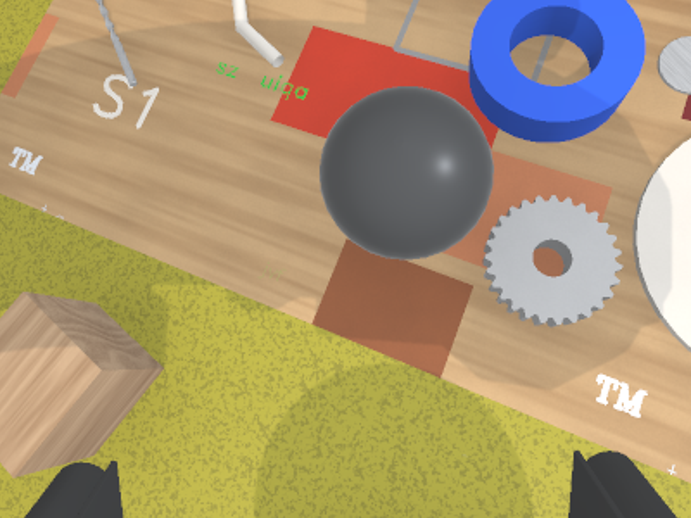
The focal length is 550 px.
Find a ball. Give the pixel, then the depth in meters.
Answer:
[406, 173], 0.152 meters

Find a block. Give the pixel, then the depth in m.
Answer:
[49, 382], 0.176 m

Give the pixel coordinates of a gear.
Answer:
(576, 254)

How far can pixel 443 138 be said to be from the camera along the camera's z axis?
6.04 inches

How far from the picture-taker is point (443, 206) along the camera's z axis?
0.156 metres

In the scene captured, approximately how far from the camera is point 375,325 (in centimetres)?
20.2

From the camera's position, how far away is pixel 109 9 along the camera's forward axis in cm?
24.7

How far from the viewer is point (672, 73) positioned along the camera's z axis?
0.196 metres

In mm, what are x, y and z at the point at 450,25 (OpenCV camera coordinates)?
(43, -96, 217)

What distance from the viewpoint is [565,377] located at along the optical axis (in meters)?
0.188

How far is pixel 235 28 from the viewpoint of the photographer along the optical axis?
22.9cm

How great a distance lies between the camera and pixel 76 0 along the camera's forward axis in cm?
25.2

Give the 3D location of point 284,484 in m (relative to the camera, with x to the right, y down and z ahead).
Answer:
(-0.021, 0.077, 0.198)
